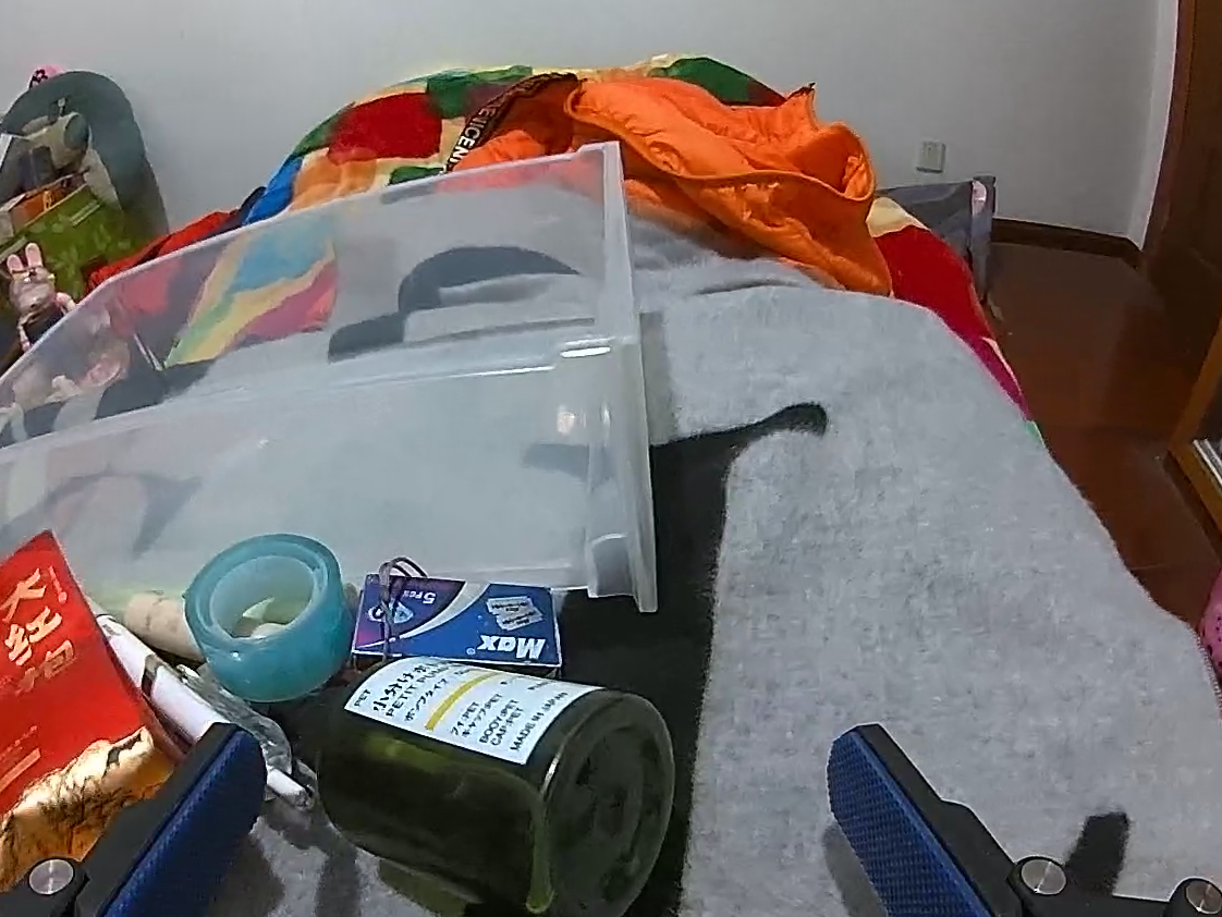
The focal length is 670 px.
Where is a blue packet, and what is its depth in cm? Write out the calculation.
Pixel: (469, 628)
Edge pixels: (360, 608), (556, 622)
Size in pixels = √((556 - 360)² + (622 - 608)²) = 196 px
Physical size ≈ 4.7 cm
Distance from the camera = focal length × physical size / size in pixels = 670 × 4.7 / 196 = 16.1 cm
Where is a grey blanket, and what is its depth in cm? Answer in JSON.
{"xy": [938, 585], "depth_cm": 15.4}
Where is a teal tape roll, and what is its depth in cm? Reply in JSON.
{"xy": [268, 618], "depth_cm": 14.9}
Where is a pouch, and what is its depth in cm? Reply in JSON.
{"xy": [34, 694], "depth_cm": 12.0}
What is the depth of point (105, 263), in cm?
136.8
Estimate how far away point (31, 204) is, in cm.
120.2
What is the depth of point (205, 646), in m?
0.138
